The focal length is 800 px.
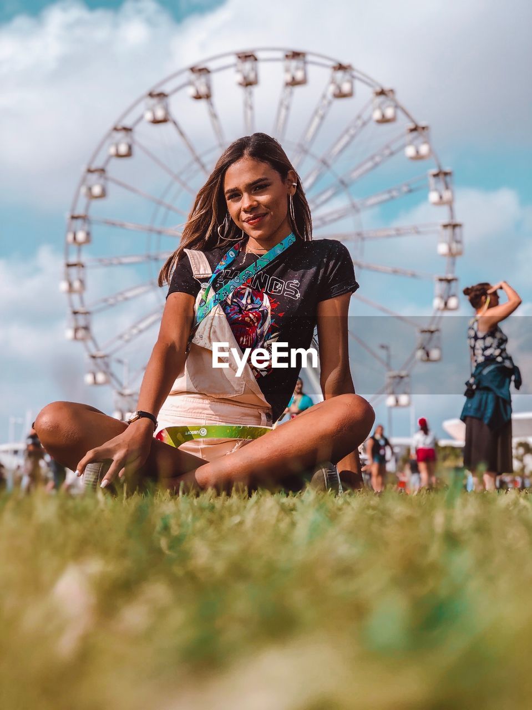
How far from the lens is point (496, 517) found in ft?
4.41

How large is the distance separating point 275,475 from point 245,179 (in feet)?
4.04

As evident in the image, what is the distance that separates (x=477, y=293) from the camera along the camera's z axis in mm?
6512

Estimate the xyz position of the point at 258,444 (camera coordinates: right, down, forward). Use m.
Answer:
(-0.02, 0.29, 2.56)

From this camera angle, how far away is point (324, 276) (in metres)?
3.03

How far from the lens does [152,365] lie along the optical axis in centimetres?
274

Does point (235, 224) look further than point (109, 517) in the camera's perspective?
Yes

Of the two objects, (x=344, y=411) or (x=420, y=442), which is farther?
(x=420, y=442)

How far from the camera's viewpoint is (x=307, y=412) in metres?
2.59

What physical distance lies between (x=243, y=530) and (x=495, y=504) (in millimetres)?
665

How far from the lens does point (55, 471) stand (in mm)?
11297

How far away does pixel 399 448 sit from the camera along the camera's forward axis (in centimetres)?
3525

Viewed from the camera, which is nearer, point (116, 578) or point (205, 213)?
point (116, 578)

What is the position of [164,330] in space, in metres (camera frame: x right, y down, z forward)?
(-0.37, -0.09, 2.88)

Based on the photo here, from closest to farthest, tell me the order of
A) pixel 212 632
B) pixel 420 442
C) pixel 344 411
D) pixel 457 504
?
pixel 212 632 → pixel 457 504 → pixel 344 411 → pixel 420 442

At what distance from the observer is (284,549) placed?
98cm

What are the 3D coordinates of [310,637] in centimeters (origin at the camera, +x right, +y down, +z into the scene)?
(3, 19, 53)

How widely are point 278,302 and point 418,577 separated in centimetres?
220

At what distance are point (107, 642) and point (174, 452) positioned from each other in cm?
211

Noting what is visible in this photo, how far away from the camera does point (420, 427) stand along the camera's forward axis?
11.1 m

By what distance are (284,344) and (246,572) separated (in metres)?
2.14

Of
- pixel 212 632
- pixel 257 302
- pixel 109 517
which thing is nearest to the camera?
pixel 212 632

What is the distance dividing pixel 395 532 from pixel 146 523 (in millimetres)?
351
